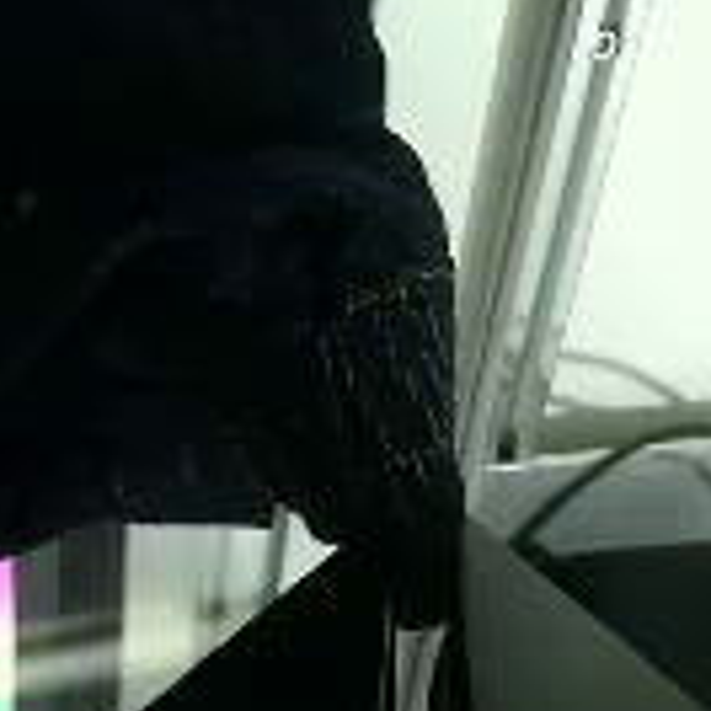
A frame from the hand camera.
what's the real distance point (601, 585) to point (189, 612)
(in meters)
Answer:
0.148 meters
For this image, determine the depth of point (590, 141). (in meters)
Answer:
0.358 meters
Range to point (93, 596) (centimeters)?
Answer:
39.7 centimeters
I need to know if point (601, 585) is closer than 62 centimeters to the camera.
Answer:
Yes
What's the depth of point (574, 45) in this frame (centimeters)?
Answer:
33.7 centimeters
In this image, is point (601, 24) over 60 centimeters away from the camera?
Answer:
No
